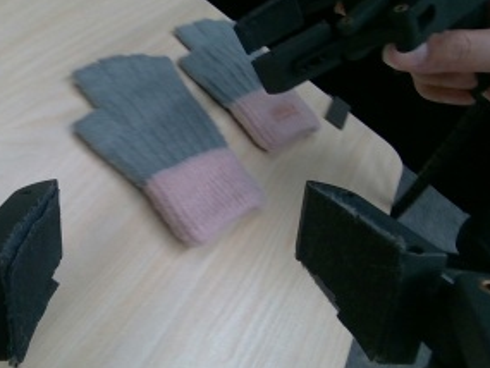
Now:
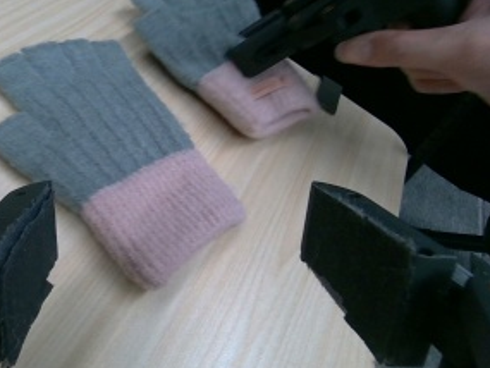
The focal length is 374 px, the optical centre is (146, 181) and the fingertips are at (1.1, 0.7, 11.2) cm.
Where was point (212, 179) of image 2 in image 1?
[240, 171]
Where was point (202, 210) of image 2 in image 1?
[233, 193]
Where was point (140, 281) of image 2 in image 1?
[187, 239]
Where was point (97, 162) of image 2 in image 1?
[156, 151]
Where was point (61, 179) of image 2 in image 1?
[130, 161]
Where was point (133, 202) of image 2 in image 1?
[183, 183]
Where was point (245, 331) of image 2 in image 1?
[259, 286]
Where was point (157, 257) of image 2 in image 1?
[200, 222]
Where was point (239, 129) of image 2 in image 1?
[258, 142]
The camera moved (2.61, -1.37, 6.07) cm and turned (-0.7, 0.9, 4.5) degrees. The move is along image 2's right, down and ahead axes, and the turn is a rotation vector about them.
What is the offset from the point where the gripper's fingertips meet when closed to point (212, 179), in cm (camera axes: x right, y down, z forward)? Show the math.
Match in image 1: (240, 171)
Lens distortion: small
With the camera's turn undone = (240, 171) rotated by (0.7, -0.9, -4.5) degrees = (233, 159)
Shift in x = 233 − 212 = 21 px
Pixels from centre = 233 − 146 = 87 px
Depth = (focal length × move right − pixels from centre × move ahead) / shift = (374 × 2.61 − 87 × 6.07) / 21 = (976.14 − 528.09) / 21 = 448.05 / 21 = 21.3 cm
Right of the camera = (x − centre x) × depth / focal length = (212 − 146) × 21.3 / 374 = 3.8 cm
Down from the camera = (y − centre y) × depth / focal length = (179 − 181) × 21.3 / 374 = -0.1 cm
Offset = (right, down, depth) − fingertips = (3.8, -0.1, 21.3) − (1.1, 0.7, 11.2) = (2.7, -0.8, 10.1) cm
Between the fingers? no
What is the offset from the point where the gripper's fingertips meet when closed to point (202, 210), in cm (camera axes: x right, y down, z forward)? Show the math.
Match in image 1: (233, 193)
Lens distortion: small
With the camera's turn undone = (233, 193) rotated by (0.7, -0.9, -4.5) degrees = (227, 182)
Shift in y = 182 − 210 = -28 px
Pixels from centre = 182 − 181 = 1 px
Depth = (focal length × move down − pixels from centre × move ahead) / shift = (374 × (-1.37) − 1 × 6.07) / (-28) = (-512.38 − 6.07) / (-28) = -518.45 / (-28) = 18.5 cm
Right of the camera = (x − centre x) × depth / focal length = (202 − 146) × 18.5 / 374 = 2.8 cm
Down from the camera = (y − centre y) × depth / focal length = (210 − 181) × 18.5 / 374 = 1.4 cm
Offset = (right, down, depth) − fingertips = (2.8, 1.4, 18.5) − (1.1, 0.7, 11.2) = (1.7, 0.7, 7.3) cm
Between the fingers? no
